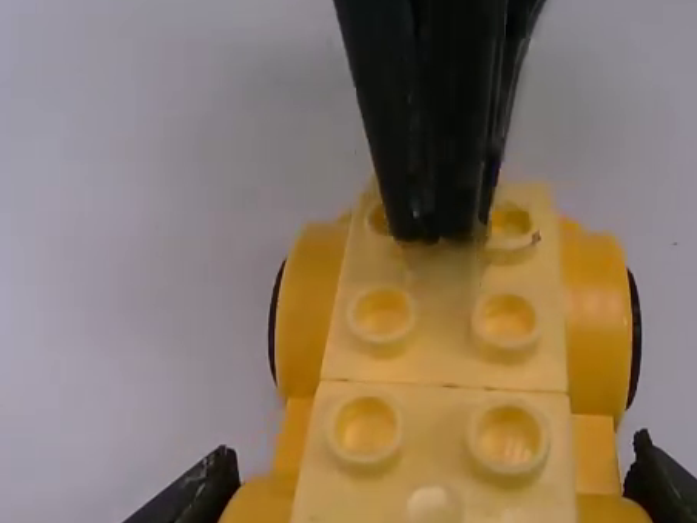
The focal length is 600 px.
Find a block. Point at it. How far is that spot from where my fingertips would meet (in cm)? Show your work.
Where the fingertips would meet: pixel (421, 485), depth ≈ 9.5 cm
Block: pixel (434, 522), depth ≈ 6.5 cm
Ahead = object depth - fingertip depth = 6.5 - 9.5 = -3.0 cm
Right of the fingertips ≈ 0.1 cm
Down from the fingertips ≈ -0.7 cm
Straight-line distance = sqrt(ahead^2 + right^2 + down^2) = sqrt((-3.0)^2 + 0.1^2 + (-0.7)^2) = 3.1 cm
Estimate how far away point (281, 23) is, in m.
0.196
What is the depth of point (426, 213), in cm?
7.6
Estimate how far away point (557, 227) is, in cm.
9.1
